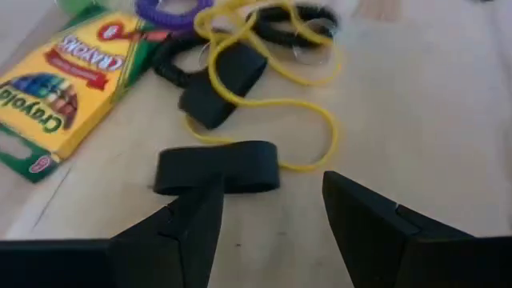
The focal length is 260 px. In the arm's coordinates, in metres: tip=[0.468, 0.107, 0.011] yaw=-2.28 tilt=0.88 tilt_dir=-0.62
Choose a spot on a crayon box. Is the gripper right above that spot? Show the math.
Crayon box: pixel (56, 88)
Where the gripper would land: (280, 189)
Gap right in the picture ≈ -0.123 m
Gap up in the picture ≈ 0.062 m
Picture right, in the arm's axes = (cos(yaw), sin(yaw)) = (cos(-2.28), sin(-2.28)) = (-0.651, -0.759)
Picture up, in the arm's axes = (-sin(yaw), cos(yaw)) = (0.759, -0.651)
Move = gap right * picture right + gap up * picture up = -0.123 * (-0.651, -0.759) + 0.062 * (0.759, -0.651) = (0.127, 0.053) m
New position = tip + move = (0.468, 0.107) + (0.127, 0.053) = (0.595, 0.160) m
Distance to move = sqrt(0.127^2 + 0.053^2) = 0.138 m
Lined up (within 0.02 m)? 0.138 >= 0.02, so no
